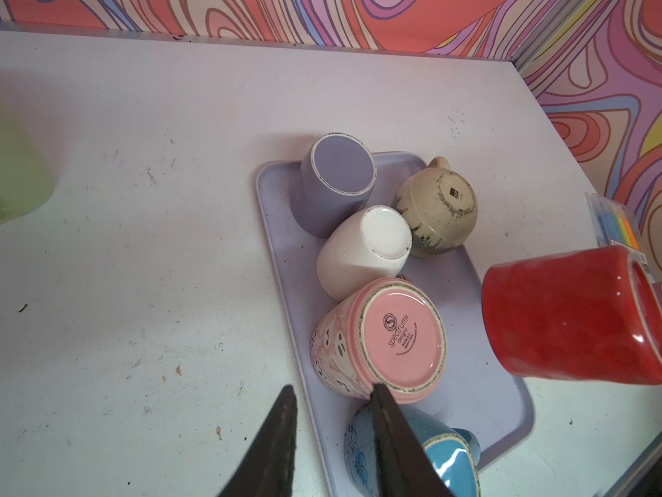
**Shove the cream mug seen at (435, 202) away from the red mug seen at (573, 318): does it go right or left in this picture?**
Left.

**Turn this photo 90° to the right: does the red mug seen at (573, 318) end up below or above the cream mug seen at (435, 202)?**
Below.

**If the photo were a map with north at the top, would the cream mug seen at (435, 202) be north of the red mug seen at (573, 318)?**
Yes.

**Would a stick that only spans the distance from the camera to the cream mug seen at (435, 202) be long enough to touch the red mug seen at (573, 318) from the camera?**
Yes.

